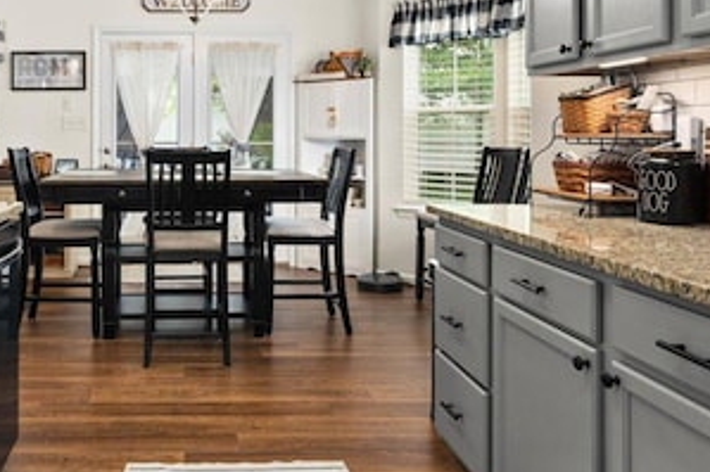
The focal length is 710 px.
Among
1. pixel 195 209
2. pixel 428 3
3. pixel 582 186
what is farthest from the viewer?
pixel 428 3

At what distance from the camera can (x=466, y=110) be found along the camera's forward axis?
526cm

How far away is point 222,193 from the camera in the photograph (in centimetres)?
362

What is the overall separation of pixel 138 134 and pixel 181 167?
90.6 inches

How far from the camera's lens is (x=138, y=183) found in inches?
147

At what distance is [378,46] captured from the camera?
5496mm

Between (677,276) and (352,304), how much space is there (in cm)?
348

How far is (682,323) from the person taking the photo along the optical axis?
4.51 feet

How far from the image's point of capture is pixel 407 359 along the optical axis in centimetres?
369

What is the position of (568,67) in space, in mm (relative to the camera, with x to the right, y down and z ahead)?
(635, -531, 2336)

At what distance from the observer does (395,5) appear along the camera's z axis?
5.36 m

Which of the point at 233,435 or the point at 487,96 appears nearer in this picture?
the point at 233,435

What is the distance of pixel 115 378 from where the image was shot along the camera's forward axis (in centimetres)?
315

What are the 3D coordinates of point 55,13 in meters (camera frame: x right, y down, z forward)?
(-2.47, -1.85, 5.35)

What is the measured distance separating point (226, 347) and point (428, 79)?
2843 millimetres

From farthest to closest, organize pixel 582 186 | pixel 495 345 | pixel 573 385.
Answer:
pixel 582 186 > pixel 495 345 > pixel 573 385

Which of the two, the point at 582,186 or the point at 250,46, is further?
the point at 250,46

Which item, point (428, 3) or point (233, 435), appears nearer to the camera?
point (233, 435)

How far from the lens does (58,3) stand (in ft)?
17.6

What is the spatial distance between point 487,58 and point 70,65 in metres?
3.25

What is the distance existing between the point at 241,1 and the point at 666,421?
5.05 m

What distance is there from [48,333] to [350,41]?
3537mm

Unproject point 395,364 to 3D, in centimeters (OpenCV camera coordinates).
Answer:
(16, 60, 360)
